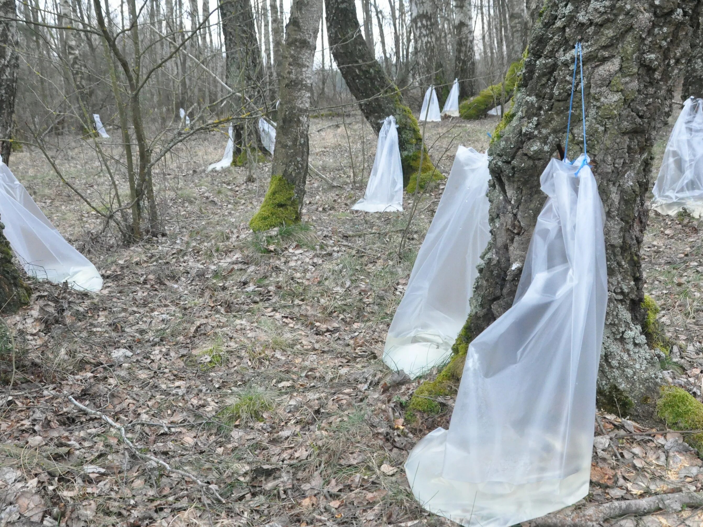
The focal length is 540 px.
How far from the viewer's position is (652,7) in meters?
1.94

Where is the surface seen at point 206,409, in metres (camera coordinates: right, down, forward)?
(-0.76, 0.76, 2.77)

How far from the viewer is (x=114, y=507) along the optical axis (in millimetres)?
2002

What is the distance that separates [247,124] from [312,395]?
570 centimetres

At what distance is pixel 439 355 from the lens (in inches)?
114

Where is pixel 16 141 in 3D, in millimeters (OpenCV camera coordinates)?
(-2774, -1013, 4386)

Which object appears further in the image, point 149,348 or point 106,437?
point 149,348

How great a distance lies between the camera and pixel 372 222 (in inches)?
232

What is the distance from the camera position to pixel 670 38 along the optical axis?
1.99m

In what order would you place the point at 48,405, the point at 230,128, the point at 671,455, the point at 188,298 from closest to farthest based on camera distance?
the point at 671,455 < the point at 48,405 < the point at 188,298 < the point at 230,128

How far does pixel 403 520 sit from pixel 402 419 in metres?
0.55

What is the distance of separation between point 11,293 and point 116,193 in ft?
7.29

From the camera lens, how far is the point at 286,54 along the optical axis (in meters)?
5.05

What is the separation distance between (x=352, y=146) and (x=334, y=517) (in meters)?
9.50

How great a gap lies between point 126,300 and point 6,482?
2.19 metres

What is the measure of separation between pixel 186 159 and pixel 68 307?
709cm

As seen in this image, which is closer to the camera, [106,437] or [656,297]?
[106,437]

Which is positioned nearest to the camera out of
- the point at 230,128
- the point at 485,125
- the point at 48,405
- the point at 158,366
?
the point at 48,405

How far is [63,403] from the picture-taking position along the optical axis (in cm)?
261

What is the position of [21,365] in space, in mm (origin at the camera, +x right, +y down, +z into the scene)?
(-1742, 539, 2800)

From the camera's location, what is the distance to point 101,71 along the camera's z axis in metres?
10.9

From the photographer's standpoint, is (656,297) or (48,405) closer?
(48,405)

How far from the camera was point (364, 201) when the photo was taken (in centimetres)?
670
